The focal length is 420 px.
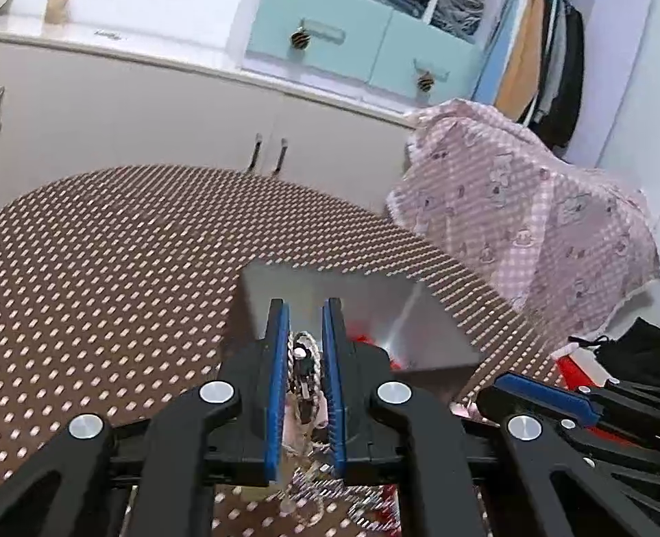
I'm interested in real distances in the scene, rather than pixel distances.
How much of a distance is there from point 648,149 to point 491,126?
0.665 metres

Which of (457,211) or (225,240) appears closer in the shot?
(225,240)

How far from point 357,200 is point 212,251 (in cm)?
88.0

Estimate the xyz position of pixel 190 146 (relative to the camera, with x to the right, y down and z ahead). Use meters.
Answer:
(-0.344, -0.295, 0.970)

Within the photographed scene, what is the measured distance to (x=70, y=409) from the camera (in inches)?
7.55

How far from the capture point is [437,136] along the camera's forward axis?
3.711ft

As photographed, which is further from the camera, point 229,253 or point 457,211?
point 457,211

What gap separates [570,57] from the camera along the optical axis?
46.86 inches

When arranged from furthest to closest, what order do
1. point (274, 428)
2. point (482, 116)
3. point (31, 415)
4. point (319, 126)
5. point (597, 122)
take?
point (597, 122) > point (482, 116) > point (319, 126) > point (31, 415) > point (274, 428)

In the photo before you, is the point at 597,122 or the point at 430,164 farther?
the point at 597,122

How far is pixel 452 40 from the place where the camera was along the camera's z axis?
1.113 meters

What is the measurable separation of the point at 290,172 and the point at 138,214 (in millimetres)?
753

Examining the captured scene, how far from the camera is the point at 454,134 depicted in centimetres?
110.4

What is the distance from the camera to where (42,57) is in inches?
28.18

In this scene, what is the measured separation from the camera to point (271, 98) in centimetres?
97.1

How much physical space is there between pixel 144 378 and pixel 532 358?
358mm

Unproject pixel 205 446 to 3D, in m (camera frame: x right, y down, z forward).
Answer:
(-0.022, 0.033, 0.070)

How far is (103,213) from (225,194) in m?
0.161

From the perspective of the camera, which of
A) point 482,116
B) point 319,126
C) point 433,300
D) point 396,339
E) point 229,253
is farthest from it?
point 482,116

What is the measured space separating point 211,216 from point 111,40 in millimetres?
819

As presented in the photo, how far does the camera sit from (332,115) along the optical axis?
3.434 feet

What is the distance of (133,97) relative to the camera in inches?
33.65

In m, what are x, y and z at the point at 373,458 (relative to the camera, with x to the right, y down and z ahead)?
(0.008, 0.034, 0.070)
